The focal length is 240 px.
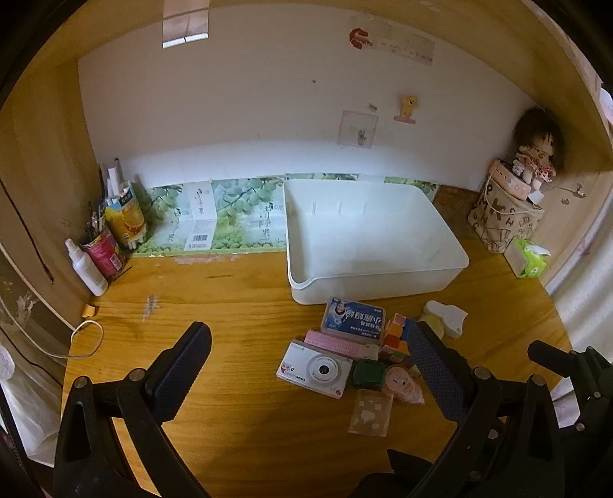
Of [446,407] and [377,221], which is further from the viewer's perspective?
[377,221]

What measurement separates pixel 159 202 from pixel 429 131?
60.4cm

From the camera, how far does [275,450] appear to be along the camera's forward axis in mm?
215

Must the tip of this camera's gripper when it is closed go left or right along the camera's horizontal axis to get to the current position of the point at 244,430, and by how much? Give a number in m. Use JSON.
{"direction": "left", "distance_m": 0.078}

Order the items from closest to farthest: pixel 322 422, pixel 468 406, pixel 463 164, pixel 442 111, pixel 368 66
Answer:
pixel 468 406 < pixel 322 422 < pixel 368 66 < pixel 442 111 < pixel 463 164

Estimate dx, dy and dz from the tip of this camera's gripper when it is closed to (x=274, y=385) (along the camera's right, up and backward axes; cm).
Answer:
(-4.2, -13.8, -14.6)

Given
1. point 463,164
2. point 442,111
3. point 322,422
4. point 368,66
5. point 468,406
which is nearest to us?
point 468,406

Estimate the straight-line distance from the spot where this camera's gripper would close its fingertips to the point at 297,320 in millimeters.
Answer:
227

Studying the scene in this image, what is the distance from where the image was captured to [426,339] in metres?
0.088

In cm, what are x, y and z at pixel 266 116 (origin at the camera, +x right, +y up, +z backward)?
(-7.0, 24.4, -35.4)

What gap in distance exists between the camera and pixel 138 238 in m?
0.407

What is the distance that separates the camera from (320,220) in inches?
20.04

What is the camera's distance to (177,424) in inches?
8.56

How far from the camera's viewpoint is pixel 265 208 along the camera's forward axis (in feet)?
1.628

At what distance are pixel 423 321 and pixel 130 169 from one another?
54.5 centimetres

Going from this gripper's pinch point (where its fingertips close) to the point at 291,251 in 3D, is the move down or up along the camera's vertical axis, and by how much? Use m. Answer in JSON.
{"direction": "up", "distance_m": 0.044}

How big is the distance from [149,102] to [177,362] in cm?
44.4

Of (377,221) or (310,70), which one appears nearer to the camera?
(310,70)

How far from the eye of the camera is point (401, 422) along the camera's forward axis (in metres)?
0.243

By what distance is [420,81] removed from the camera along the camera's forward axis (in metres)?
0.312

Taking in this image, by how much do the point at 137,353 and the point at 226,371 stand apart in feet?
0.506

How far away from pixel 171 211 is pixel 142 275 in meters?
0.164

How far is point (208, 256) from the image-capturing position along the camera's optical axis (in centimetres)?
42.2

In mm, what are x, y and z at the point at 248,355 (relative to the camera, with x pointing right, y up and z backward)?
(-83, -140, -303)

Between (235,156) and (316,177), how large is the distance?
0.548 feet

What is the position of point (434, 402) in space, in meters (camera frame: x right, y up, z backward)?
(0.188, -0.215, -0.260)
